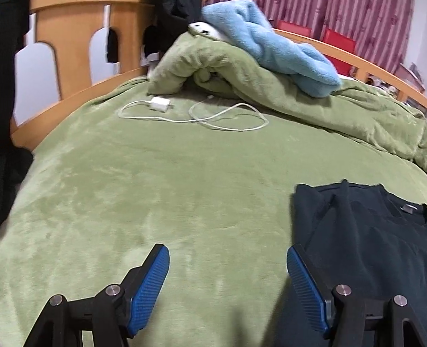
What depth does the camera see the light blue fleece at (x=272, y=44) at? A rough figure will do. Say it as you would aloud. Forty-eight centimetres.
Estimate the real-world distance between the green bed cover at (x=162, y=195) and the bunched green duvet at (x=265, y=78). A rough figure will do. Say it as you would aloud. Forty-one centimetres.
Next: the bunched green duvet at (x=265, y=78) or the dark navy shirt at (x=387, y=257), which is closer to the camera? The dark navy shirt.
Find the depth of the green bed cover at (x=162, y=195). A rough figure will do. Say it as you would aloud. Twenty-eight centimetres.
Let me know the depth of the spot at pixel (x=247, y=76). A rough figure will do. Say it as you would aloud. Fifty centimetres.
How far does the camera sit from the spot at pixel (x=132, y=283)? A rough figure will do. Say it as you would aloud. Eight centimetres.
